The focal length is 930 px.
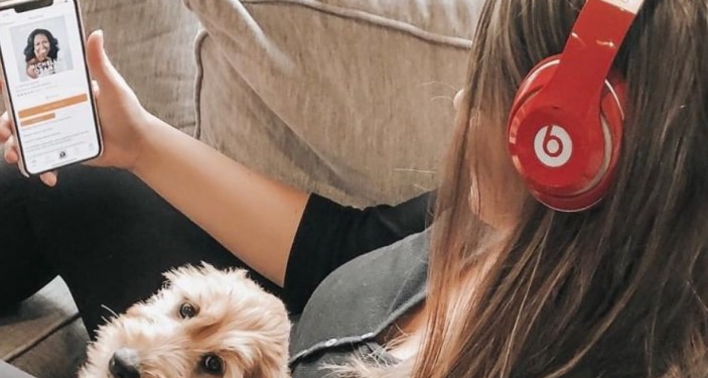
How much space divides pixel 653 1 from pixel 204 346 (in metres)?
0.55

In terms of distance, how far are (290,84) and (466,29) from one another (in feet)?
0.74

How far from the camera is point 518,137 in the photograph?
635mm

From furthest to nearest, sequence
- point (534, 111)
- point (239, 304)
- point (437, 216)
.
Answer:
point (239, 304)
point (437, 216)
point (534, 111)

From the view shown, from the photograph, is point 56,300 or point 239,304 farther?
point 56,300

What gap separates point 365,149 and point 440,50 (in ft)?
0.49

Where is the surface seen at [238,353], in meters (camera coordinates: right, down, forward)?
(-0.11, 0.16, 0.90)

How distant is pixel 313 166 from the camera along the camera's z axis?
1.19 m

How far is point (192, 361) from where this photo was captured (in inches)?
36.3

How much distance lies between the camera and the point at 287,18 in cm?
113

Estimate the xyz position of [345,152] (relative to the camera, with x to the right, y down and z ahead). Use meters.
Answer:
(-0.01, -0.04, 1.13)

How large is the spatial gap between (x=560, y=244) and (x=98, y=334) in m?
0.61

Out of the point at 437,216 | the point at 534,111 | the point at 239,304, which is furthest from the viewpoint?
the point at 239,304

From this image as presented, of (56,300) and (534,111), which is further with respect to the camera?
(56,300)

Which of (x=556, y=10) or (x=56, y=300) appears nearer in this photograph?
(x=556, y=10)

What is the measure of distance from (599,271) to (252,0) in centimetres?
63

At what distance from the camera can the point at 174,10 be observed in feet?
4.48

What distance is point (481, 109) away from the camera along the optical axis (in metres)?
0.70

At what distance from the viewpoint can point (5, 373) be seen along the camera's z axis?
1.05 meters

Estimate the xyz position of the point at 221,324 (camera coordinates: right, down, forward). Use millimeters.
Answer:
(-135, 137, 939)

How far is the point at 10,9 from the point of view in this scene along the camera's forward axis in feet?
3.56

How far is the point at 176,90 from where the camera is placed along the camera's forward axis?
4.51 feet

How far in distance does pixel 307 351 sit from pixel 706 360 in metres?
0.37
